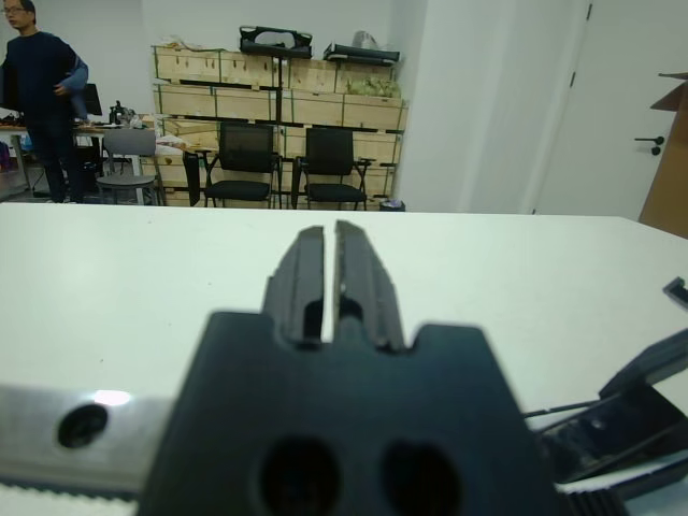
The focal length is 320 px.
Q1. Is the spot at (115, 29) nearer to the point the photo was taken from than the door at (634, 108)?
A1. No.

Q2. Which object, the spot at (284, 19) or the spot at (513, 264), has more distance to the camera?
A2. The spot at (284, 19).

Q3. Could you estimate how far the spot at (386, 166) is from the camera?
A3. Roughly 278 cm.

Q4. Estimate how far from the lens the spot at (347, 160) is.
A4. Roughly 244 cm.

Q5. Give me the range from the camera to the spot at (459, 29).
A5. Roughly 232 cm.

